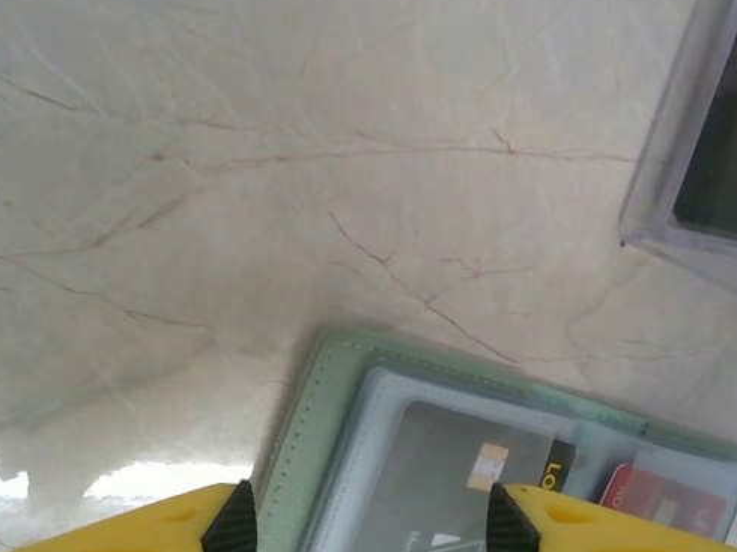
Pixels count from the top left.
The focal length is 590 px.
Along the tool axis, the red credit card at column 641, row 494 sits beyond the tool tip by 5.0 cm.
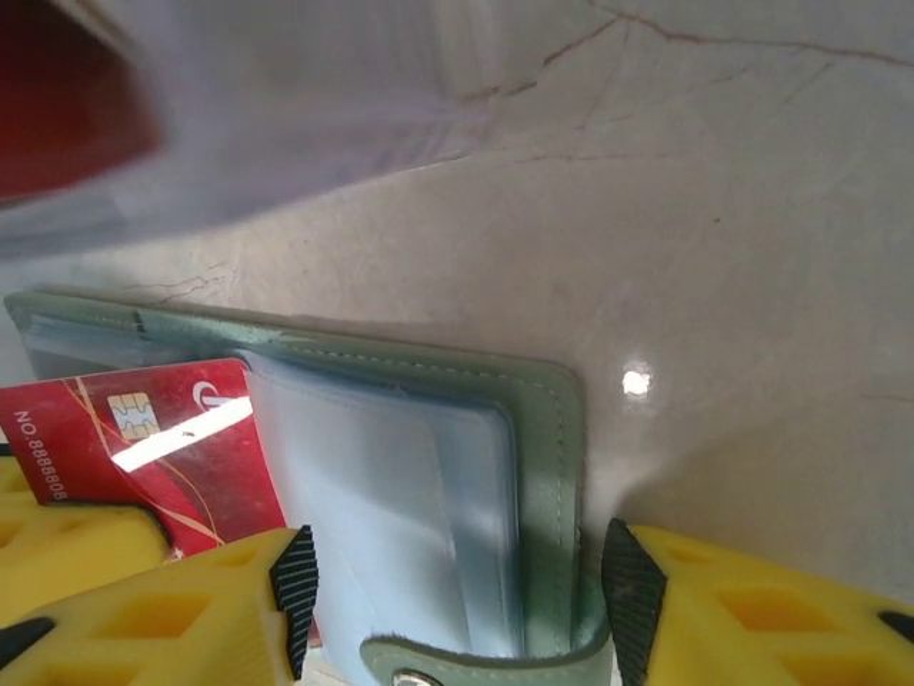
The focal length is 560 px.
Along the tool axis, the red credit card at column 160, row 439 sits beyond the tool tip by 3.3 cm.
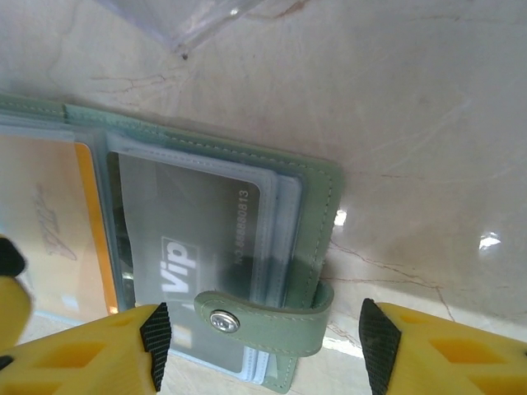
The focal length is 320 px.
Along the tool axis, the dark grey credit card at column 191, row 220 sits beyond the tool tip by 2.6 cm.
